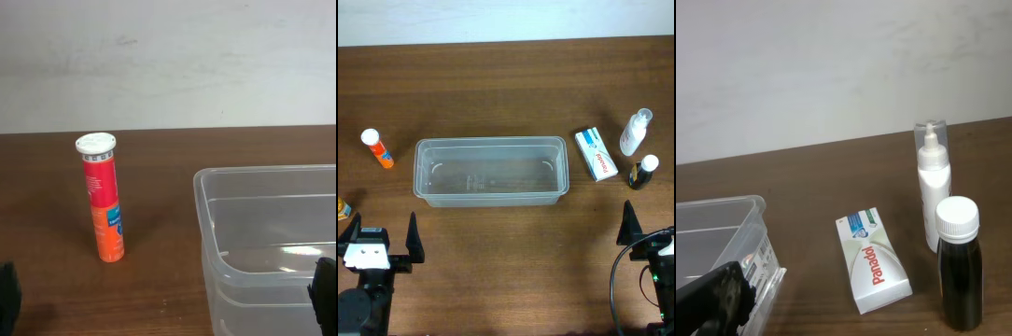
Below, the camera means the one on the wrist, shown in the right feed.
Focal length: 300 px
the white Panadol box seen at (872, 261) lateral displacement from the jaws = 1.8 cm left
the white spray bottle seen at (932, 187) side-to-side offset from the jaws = 3.7 cm right
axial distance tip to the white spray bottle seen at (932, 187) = 17.3 cm
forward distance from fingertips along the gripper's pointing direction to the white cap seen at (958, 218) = 9.9 cm
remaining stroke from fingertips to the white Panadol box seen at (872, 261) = 16.1 cm
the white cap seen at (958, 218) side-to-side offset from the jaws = 4.5 cm right
